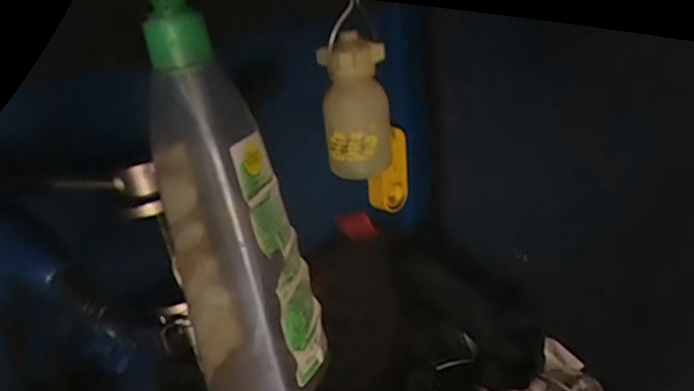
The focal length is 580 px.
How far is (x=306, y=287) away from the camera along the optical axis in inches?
11.60

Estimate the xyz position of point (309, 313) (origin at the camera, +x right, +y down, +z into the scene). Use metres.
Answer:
(-0.019, 0.060, 0.295)

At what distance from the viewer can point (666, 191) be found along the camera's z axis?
0.60 m

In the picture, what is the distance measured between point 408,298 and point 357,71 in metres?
0.44

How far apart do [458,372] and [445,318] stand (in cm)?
8.2

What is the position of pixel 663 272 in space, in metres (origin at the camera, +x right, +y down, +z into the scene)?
(0.381, 0.093, 0.703)

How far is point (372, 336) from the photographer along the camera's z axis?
758 mm

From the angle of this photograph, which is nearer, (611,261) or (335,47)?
(335,47)

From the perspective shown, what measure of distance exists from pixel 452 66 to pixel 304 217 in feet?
0.81

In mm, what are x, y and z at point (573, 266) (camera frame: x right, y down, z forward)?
(283, 88, 729)

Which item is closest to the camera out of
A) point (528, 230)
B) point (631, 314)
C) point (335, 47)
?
point (335, 47)

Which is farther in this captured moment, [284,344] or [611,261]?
[611,261]

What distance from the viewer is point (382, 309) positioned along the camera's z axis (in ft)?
2.42

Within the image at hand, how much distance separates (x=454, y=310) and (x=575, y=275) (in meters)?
0.17

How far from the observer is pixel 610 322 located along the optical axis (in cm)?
79.4

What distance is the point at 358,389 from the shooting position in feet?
2.52

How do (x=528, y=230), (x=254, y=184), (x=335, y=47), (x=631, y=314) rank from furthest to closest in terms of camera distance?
1. (x=631, y=314)
2. (x=528, y=230)
3. (x=335, y=47)
4. (x=254, y=184)

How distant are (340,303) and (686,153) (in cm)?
42.7

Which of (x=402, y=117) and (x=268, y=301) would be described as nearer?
(x=268, y=301)

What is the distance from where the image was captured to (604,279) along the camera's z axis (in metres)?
0.74

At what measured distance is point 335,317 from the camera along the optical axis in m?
0.76

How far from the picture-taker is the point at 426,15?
568 millimetres

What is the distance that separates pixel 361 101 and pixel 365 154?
3.2 centimetres
